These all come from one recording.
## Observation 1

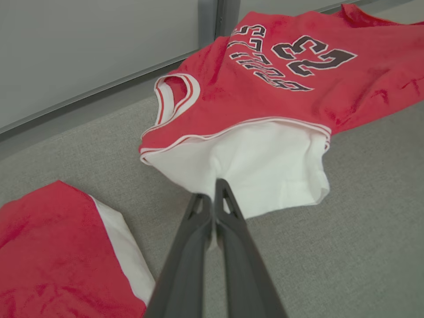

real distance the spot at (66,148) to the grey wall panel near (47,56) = 297 millimetres.
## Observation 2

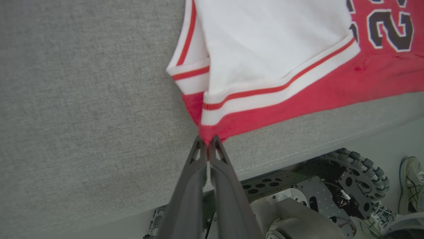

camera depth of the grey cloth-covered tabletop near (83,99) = 105 millimetres.
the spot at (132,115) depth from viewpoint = 113 millimetres.
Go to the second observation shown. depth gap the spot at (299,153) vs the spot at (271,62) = 41 millimetres.
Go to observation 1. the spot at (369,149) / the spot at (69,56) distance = 570 millimetres.
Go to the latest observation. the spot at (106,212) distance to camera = 122 millimetres.
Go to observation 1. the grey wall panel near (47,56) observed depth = 427 millimetres.
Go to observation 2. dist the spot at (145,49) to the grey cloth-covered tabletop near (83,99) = 54 millimetres.
